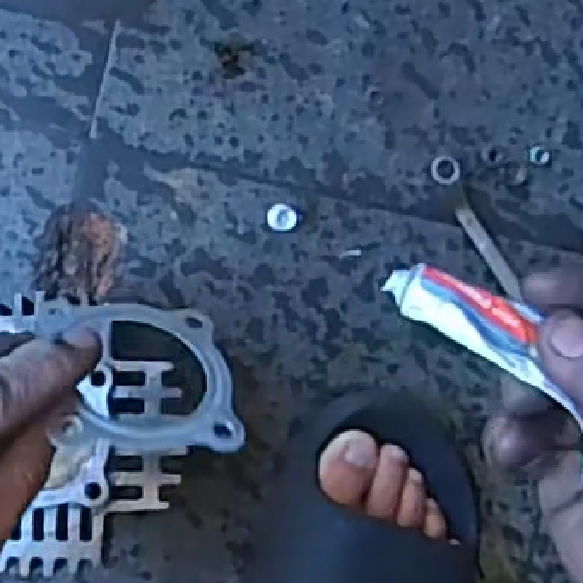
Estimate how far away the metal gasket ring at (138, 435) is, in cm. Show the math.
Opposite edges: (34, 317), (243, 444)
Actual size ≈ 8.3 cm
Apparent size = √((243 − 34)² + (444 − 317)²) = 245 px
Focal length ≈ 980 px
Depth = focal length × actual size ÷ apparent size = 980 × 8.3 ÷ 245 = 33.2 cm
